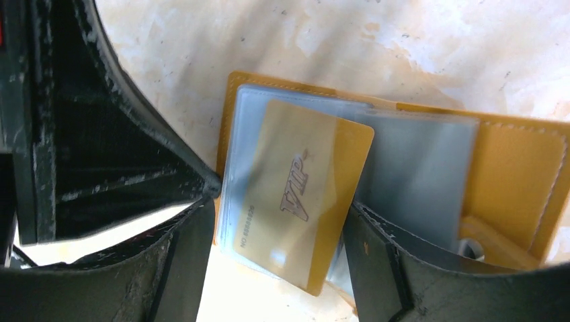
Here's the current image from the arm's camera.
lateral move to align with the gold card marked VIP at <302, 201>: right 0.01 meters
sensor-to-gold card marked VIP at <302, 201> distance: 0.13 meters
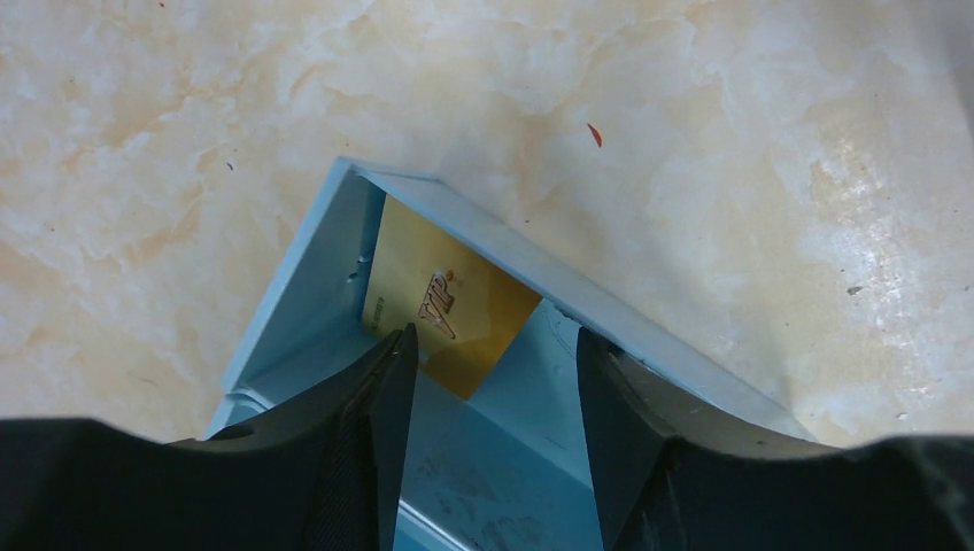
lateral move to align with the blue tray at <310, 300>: left 0.05 meters
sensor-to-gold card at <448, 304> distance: 0.16 meters
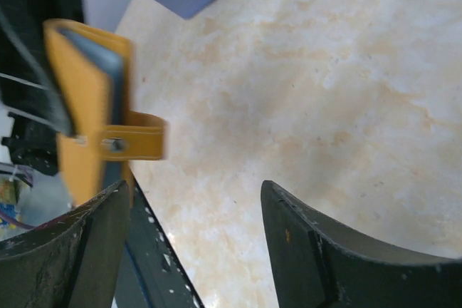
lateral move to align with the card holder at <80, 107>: left 0.06 meters
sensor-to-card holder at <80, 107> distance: 0.17 meters
